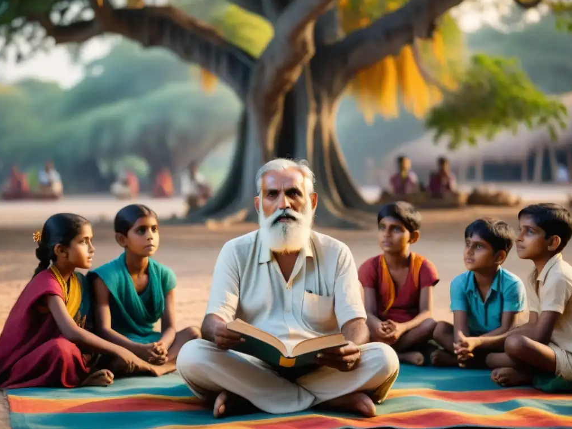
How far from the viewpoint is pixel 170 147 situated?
32.4 metres

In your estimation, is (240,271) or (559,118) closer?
(240,271)

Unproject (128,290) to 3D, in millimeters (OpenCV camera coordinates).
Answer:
(-861, 413, 4308)

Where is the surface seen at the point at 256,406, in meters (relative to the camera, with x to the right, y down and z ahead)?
(-0.13, 0.86, 3.52)

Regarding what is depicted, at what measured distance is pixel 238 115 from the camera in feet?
111

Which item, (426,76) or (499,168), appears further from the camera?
(499,168)

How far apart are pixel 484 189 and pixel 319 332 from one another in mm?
15300

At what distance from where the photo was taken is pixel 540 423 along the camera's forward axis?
3.29m

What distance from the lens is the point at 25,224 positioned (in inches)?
585

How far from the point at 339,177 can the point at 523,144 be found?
16768mm

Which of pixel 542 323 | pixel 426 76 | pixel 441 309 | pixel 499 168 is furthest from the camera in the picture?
pixel 499 168

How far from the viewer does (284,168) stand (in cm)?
362

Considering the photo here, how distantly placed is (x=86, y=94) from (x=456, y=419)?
37.2 meters

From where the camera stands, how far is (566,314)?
391 cm

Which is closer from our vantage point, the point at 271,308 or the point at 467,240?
the point at 271,308

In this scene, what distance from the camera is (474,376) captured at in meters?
4.16

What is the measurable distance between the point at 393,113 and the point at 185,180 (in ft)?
49.8

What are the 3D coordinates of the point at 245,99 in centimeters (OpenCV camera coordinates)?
(-72, -206, 1413)

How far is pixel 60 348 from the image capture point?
3882 millimetres

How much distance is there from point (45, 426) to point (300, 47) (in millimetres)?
9283

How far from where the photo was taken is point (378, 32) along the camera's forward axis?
42.7 ft

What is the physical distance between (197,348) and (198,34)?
11.2m

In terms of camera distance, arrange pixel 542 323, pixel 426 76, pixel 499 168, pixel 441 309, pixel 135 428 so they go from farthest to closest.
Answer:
pixel 499 168, pixel 426 76, pixel 441 309, pixel 542 323, pixel 135 428
